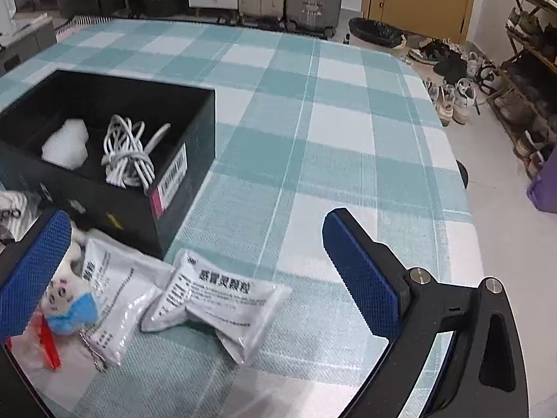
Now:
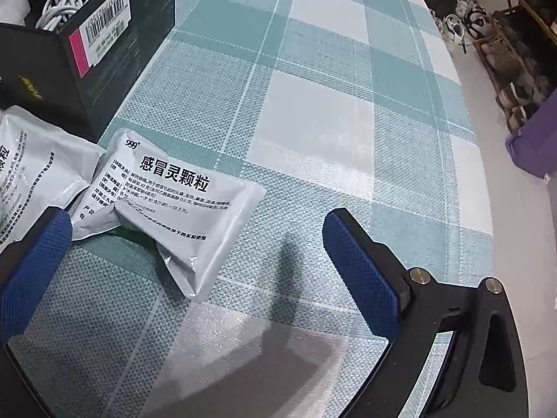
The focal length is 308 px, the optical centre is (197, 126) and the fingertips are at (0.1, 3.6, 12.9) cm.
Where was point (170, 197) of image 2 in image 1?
[222, 298]
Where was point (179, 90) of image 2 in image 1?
[223, 216]
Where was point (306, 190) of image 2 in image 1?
[322, 286]
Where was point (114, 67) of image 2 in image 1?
[175, 204]
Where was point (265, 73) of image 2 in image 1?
[289, 197]
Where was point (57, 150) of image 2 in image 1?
[137, 267]
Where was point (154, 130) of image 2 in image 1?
[207, 249]
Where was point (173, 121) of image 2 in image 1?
[220, 241]
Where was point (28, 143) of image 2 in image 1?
[112, 260]
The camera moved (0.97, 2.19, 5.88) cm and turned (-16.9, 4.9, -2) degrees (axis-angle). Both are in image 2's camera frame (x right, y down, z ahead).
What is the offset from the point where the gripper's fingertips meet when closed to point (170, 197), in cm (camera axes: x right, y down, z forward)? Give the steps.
In image 1: (222, 298)
Lens distortion: too large to triangulate
Depth ≈ 14.0 cm
Right of the camera = (x - centre x) · depth / focal length = (170 - 197) · 14.0 / 308 = -1.2 cm
Down from the camera = (y - centre y) · depth / focal length = (197 - 126) · 14.0 / 308 = 3.2 cm
Offset = (right, down, depth) - fingertips = (-1.2, 3.2, 14.0) - (0.1, 3.6, 12.9) = (-1.3, -0.4, 1.1) cm
Would the fingertips close on that exact spot? maybe
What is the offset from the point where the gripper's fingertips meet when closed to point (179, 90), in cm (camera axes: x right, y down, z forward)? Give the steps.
In image 1: (223, 216)
Lens distortion: too large to triangulate
Depth ≈ 18.5 cm
Right of the camera = (x - centre x) · depth / focal length = (179 - 197) · 18.5 / 308 = -1.1 cm
Down from the camera = (y - centre y) · depth / focal length = (90 - 126) · 18.5 / 308 = -2.2 cm
Offset = (right, down, depth) - fingertips = (-1.1, -2.2, 18.5) - (0.1, 3.6, 12.9) = (-1.2, -5.8, 5.6) cm
Would the fingertips close on that exact spot? no
